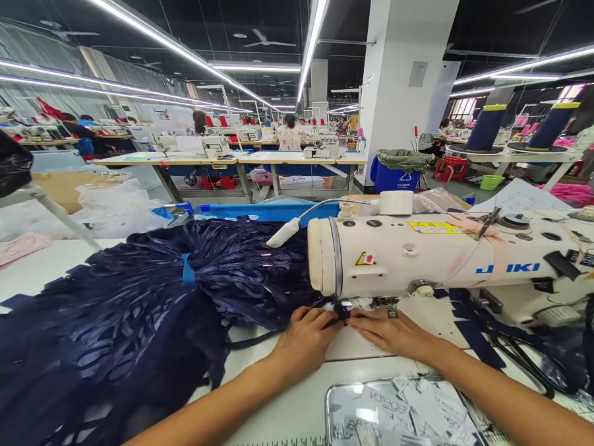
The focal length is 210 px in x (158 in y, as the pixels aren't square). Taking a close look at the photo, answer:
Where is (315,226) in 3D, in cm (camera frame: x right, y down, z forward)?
(2.0, 0.6, 22.3)

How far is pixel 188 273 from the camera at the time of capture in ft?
1.222

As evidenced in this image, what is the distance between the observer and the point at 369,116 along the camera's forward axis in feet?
7.545

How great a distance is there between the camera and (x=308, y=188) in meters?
2.447

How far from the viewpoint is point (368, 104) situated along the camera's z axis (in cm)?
224.9

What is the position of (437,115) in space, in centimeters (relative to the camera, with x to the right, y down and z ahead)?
(167.1, -169.9, 229.8)

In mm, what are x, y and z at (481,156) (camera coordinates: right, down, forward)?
(425, -204, 429)

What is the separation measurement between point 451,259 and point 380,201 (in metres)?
0.121

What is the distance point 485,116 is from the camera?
378mm

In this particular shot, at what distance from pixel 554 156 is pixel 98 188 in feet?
3.862

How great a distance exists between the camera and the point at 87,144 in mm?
4516

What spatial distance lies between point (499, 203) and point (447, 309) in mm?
533

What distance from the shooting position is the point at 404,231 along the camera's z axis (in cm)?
21.1

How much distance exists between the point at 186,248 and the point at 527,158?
81.2 cm

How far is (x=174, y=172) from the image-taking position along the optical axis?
2184 millimetres

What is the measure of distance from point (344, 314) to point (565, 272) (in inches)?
11.58

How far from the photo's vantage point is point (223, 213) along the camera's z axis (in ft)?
2.972
